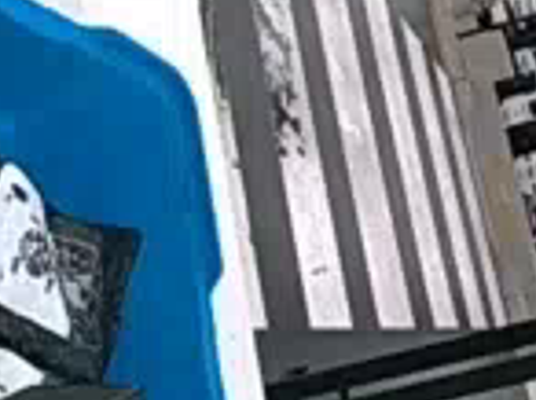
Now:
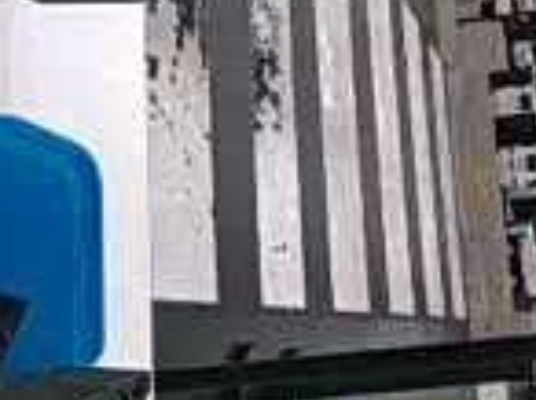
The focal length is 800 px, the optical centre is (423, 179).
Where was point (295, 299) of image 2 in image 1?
[341, 319]
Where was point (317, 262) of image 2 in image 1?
[358, 281]
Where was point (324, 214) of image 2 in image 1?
[358, 235]
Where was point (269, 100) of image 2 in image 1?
[290, 126]
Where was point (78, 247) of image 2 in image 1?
[185, 170]
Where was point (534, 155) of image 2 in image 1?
out of view
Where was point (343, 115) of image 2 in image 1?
[362, 136]
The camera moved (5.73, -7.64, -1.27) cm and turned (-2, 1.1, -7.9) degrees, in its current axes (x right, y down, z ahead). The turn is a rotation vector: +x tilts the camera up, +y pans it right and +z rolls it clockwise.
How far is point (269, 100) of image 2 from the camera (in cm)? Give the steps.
Match in image 1: (290, 126)
Lens distortion: small
Corrected for the turn = (290, 126) rotated by (2, -1.1, 7.9) degrees = (284, 79)
Disparity in y = 79 - 100 = -21 px
Pixels from centre = 79 - 179 = -100 px
Depth = (focal length × move down - pixels from centre × move ahead) / disparity = (800 × (-7.64) - (-100) × (-1.27)) / (-21) = (-6112 - 127) / (-21) = -6239 / (-21) = 297.1 cm
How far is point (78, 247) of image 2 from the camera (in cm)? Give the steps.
Match in image 1: (185, 170)
Lens distortion: small
Corrected for the turn = (185, 170) rotated by (2, -1.1, 7.9) degrees = (173, 108)
Disparity in y = 108 - 247 = -139 px
Pixels from centre = 108 - 179 = -71 px
Depth = (focal length × move down - pixels from centre × move ahead) / disparity = (800 × (-7.64) - (-71) × (-1.27)) / (-139) = (-6112 - 90.17) / (-139) = -6202.17 / (-139) = 44.6 cm
